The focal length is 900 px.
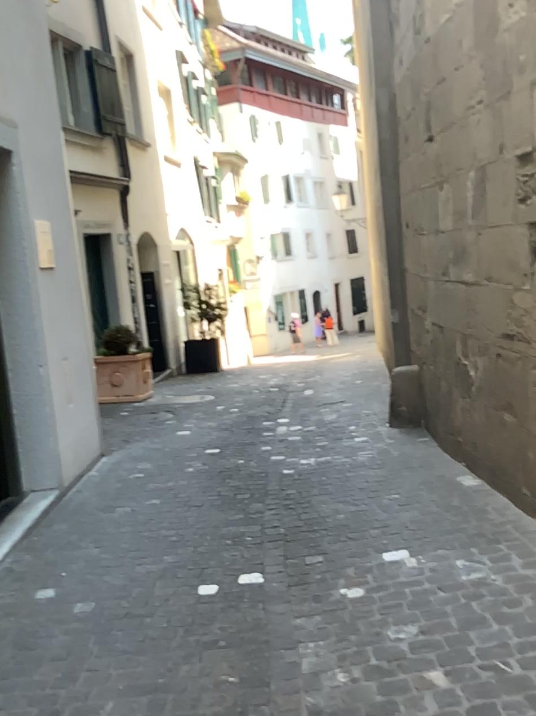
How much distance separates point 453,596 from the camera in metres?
3.39

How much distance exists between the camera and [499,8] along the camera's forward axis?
3965 millimetres

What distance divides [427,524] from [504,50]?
2.21 meters

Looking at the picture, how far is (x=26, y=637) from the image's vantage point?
3.44m

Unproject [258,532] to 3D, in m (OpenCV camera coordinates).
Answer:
(-0.04, 0.87, 4.54)

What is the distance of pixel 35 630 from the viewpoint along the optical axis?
138 inches

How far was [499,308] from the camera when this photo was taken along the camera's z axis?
4348 mm

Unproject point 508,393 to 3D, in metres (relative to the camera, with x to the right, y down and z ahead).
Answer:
(1.15, 0.17, 4.30)

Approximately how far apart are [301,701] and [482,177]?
2.71 m

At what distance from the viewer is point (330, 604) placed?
3497mm

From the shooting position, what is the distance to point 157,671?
3052 millimetres

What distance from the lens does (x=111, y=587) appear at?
3.91m

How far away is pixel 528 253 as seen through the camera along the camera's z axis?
386cm

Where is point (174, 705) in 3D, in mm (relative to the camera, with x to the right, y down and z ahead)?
(-285, 1061, 2807)
